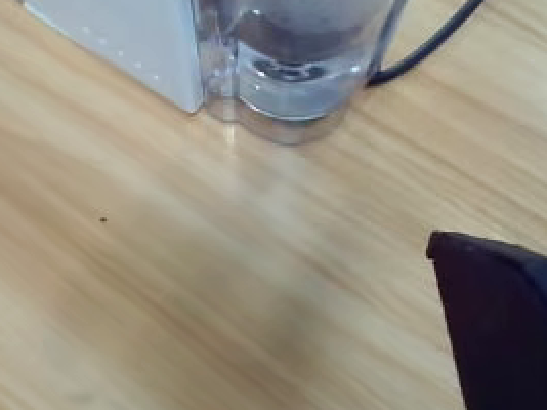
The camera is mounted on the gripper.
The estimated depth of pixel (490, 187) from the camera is 32 cm.
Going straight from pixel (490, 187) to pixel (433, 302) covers 7 cm.
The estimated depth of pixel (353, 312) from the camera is 30 cm.
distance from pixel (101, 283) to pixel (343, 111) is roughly 15 cm
